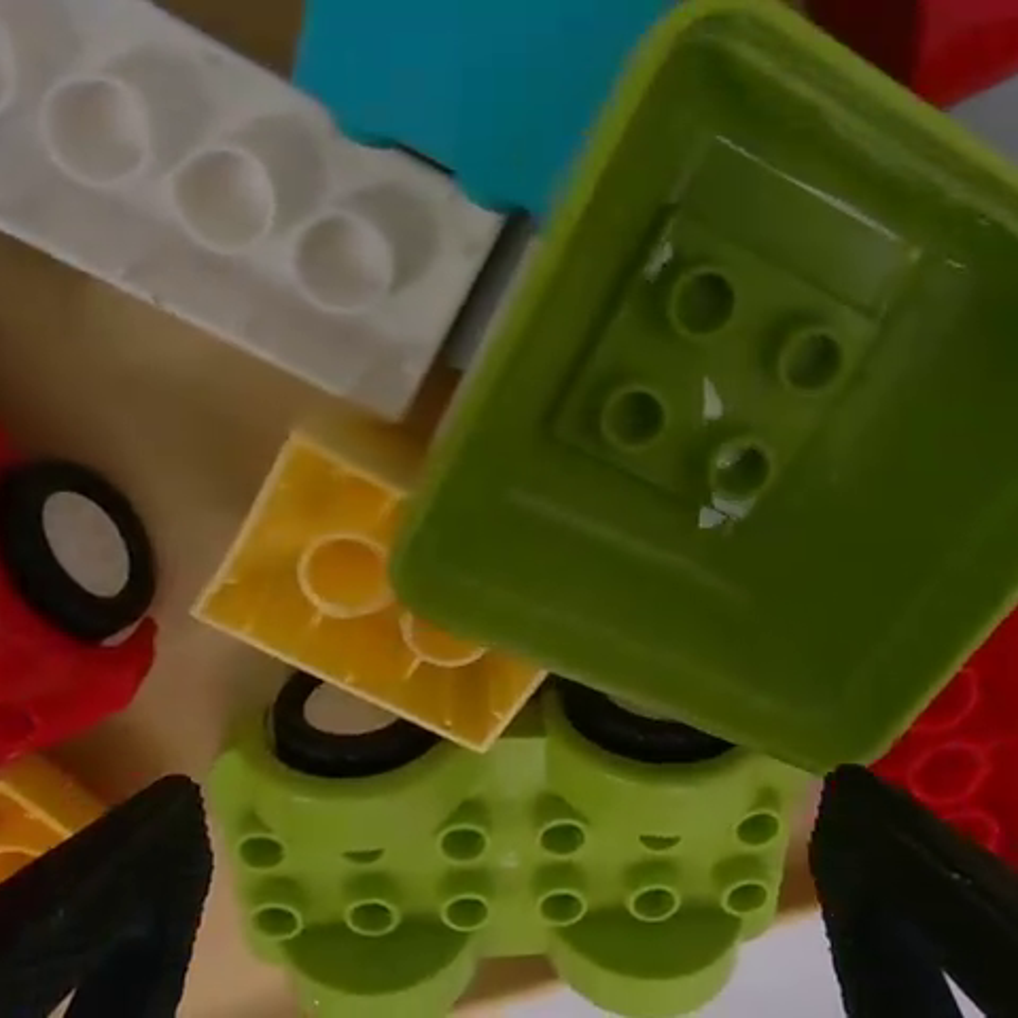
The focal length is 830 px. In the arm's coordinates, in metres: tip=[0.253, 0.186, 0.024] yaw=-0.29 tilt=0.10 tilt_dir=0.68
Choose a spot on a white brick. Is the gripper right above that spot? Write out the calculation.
White brick: at (164, 160)
Spot straight below the gripper: (502, 673)
Gap right in the picture ≈ -0.042 m
Gap up in the picture ≈ 0.071 m
Picture right, in the arm's axes = (cos(yaw), sin(yaw)) = (cos(-0.29), sin(-0.29)) = (0.958, -0.286)
Picture up, in the arm's axes = (-sin(yaw), cos(yaw)) = (0.286, 0.958)
Move = gap right × picture right + gap up × picture up = -0.042 × (0.958, -0.286) + 0.071 × (0.286, 0.958) = (-0.020, 0.080) m
Goal = tip + move = (0.253, 0.186) + (-0.020, 0.080) = (0.233, 0.266) m
Distance to move = √((-0.020)² + 0.080²) = 0.082 m
Lined up (within 0.02 m)? 0.082 ≥ 0.02, so no
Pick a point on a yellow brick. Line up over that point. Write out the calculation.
Yellow brick: at (370, 597)
Spot straight below the gripper: (502, 673)
Gap right in the picture ≈ -0.019 m
Gap up in the picture ≈ 0.014 m
Picture right, in the arm's axes = (cos(yaw), sin(yaw)) = (cos(-0.29), sin(-0.29)) = (0.958, -0.286)
Picture up, in the arm's axes = (-sin(yaw), cos(yaw)) = (0.286, 0.958)
Move = gap right × picture right + gap up × picture up = -0.019 × (0.958, -0.286) + 0.014 × (0.286, 0.958) = (-0.014, 0.019) m
Goal = tip + move = (0.253, 0.186) + (-0.014, 0.019) = (0.239, 0.205) m
Distance to move = √((-0.014)² + 0.019²) = 0.024 m
Lined up to begin with (within 0.02 m)? 0.024 ≥ 0.02, so no
